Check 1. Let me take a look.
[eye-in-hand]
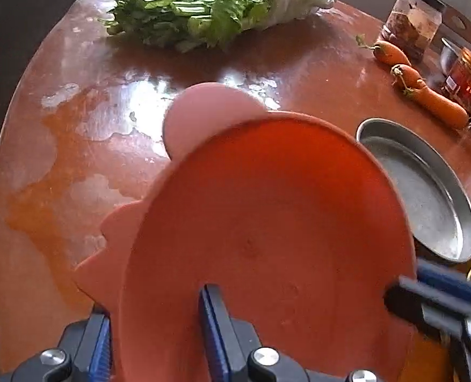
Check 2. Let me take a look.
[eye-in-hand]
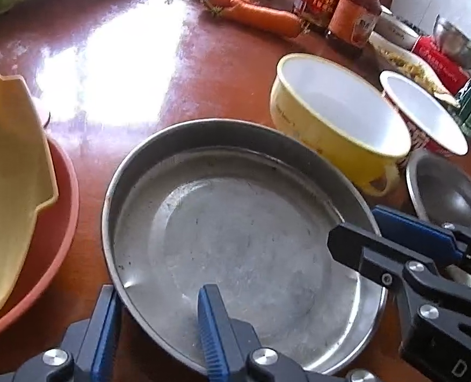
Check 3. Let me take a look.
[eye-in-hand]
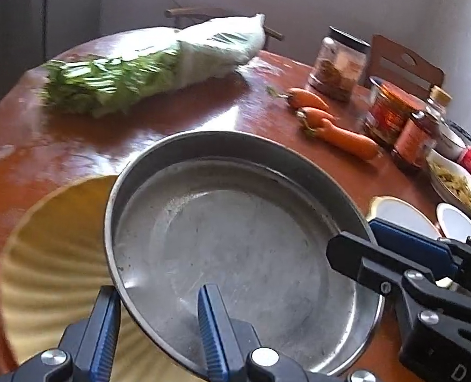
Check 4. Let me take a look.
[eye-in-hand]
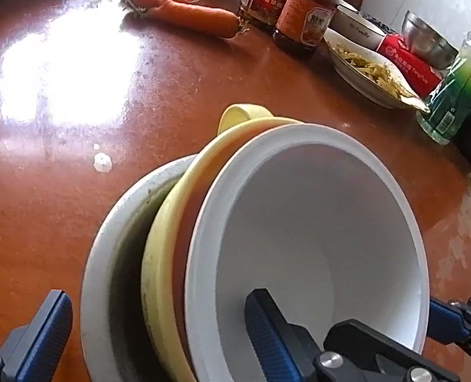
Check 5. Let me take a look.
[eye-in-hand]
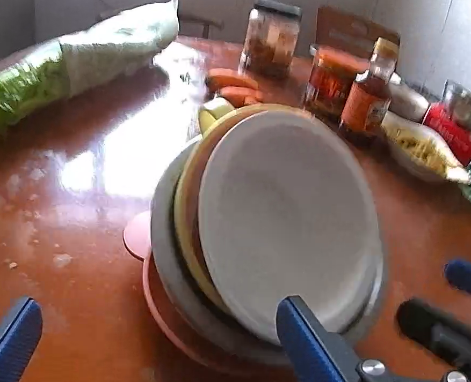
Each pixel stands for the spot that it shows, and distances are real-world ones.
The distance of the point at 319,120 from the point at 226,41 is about 103.0 cm.
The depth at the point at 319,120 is 49.2 cm.
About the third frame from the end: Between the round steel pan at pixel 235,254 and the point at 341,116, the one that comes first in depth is the round steel pan at pixel 235,254.
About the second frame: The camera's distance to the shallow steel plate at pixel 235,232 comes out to 16.2 cm.
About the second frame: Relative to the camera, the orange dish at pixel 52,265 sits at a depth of 10.3 cm.
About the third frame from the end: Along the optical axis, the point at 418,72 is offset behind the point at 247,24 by 69.1 cm.
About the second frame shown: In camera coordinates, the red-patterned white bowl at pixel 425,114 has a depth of 30.9 cm.
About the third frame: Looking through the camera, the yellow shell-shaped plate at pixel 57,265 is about 17.1 cm away.
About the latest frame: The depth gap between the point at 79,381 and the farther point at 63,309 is 3.0 cm.
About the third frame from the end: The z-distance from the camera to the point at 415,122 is 47.3 cm.
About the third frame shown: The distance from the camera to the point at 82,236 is 18.8 cm.
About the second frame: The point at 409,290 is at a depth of 10.4 cm.
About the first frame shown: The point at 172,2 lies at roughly 24.1 cm from the camera.
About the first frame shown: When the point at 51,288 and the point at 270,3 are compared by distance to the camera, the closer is the point at 51,288.
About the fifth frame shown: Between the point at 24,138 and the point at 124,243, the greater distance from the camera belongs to the point at 24,138.
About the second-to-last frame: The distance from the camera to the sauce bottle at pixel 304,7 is 34.8 cm.
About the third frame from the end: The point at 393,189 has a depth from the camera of 44.9 cm.
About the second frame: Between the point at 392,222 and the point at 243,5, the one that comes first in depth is the point at 392,222.
